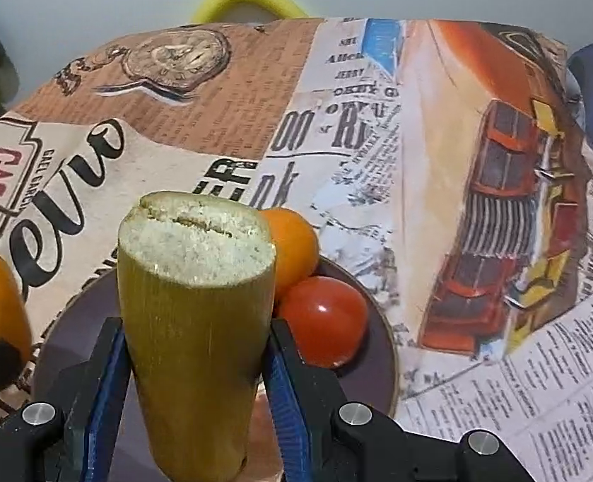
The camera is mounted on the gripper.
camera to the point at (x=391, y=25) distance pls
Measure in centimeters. roughly 45.9 cm
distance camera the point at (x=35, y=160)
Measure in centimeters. roughly 38.1 cm
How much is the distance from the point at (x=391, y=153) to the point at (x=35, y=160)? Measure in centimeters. roughly 34.3 cm
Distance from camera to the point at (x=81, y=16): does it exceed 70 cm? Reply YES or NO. YES
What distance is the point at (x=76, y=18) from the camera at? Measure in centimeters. roughly 114.2 cm
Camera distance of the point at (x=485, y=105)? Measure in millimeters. roughly 352 mm
